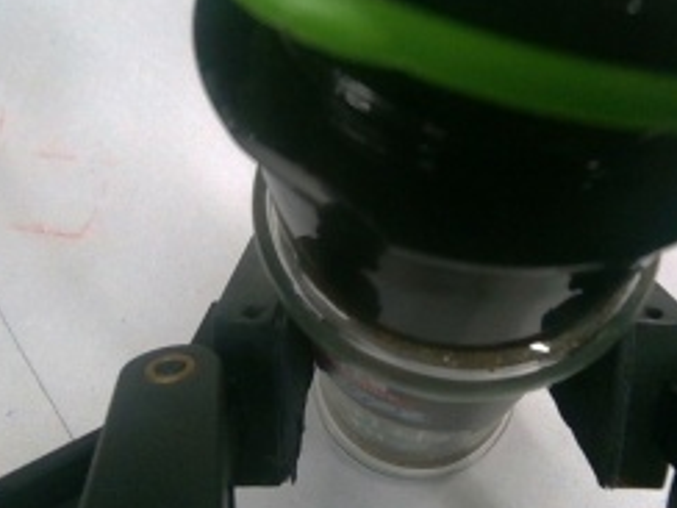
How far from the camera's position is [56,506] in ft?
0.205

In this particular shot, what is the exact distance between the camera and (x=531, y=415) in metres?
0.124

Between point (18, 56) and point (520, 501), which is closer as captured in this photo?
point (520, 501)

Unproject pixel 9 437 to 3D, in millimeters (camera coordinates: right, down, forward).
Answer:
(-68, 38, 129)

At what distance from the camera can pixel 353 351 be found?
0.066m

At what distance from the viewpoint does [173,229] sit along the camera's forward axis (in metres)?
0.150

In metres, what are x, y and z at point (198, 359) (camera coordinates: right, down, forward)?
(-0.016, 0.012, 0.070)

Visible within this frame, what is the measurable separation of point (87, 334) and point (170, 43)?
91 millimetres

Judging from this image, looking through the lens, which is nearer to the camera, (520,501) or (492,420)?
(492,420)

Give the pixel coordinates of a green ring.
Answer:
(506, 59)

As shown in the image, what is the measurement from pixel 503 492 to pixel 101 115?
5.46 inches

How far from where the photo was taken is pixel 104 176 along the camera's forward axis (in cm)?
15.8

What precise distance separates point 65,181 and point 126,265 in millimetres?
32

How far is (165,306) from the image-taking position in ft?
0.461

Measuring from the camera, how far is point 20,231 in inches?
5.97

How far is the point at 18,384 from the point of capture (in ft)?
0.439

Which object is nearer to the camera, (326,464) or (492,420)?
(492,420)
